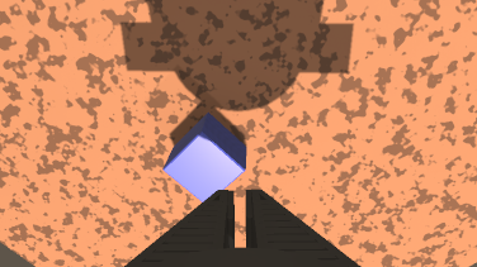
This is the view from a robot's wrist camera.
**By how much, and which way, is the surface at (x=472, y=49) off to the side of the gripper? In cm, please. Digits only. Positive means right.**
11.1

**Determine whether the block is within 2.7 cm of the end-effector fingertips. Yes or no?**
no

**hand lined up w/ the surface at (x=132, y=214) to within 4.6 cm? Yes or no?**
no

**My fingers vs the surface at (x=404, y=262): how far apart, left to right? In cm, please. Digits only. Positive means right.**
10.3

